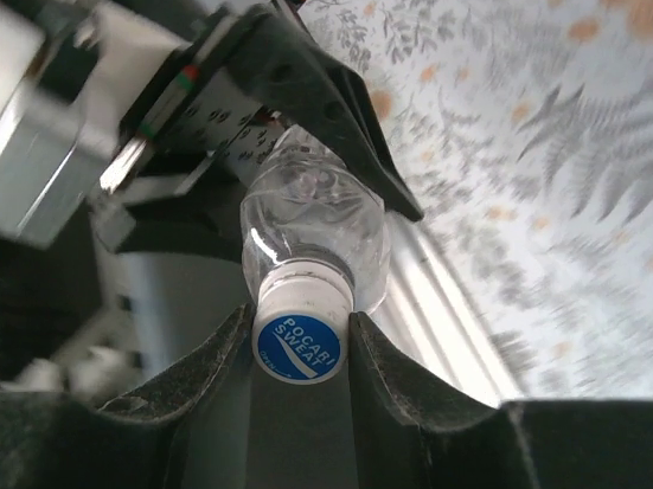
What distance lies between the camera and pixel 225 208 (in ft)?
0.715

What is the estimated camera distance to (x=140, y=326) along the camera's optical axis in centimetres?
78.0

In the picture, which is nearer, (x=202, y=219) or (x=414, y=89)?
(x=202, y=219)

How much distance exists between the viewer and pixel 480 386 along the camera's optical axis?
1.369 feet

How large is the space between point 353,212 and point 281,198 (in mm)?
28

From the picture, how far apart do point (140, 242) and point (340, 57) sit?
49.0cm

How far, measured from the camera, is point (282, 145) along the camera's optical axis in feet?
0.686

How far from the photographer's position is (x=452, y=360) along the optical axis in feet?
1.435

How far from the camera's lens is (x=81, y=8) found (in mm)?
105

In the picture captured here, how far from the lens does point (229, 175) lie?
0.759 ft

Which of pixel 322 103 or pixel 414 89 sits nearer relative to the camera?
pixel 322 103

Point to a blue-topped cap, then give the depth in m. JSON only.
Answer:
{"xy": [301, 342], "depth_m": 0.128}

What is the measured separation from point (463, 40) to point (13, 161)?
0.479 m

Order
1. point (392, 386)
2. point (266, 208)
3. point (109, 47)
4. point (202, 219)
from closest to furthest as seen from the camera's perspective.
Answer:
point (392, 386) → point (109, 47) → point (266, 208) → point (202, 219)

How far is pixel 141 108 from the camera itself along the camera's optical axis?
0.158 meters

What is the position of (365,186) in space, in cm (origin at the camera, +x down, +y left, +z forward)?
(-2.4, -1.6, 19.3)

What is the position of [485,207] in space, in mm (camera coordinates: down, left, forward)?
(-34, -149, 444)

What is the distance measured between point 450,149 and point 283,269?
0.371 m
